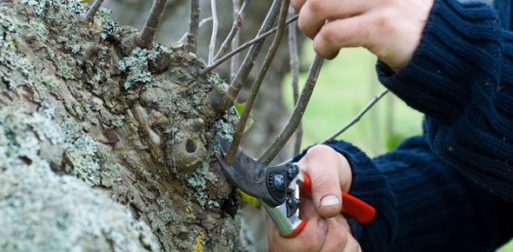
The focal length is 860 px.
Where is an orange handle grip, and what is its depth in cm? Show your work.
Pixel: (347, 203)
Edges: (303, 184), (374, 216)
Apparent size = sqrt((374 - 303)**2 + (216 - 184)**2) = 78 px
Physical size ~ 8.3 cm
Depth = focal length * physical size / apparent size = 860 * 8.3 / 78 = 91.5 cm
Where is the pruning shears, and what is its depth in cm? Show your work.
Pixel: (282, 190)
Edges: (216, 157), (369, 222)
Apparent size = sqrt((369 - 216)**2 + (222 - 157)**2) = 166 px
Physical size ~ 15.9 cm
Depth = focal length * physical size / apparent size = 860 * 15.9 / 166 = 82.4 cm
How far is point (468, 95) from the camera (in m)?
0.79
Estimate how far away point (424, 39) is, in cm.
75.7
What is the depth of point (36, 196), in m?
0.62
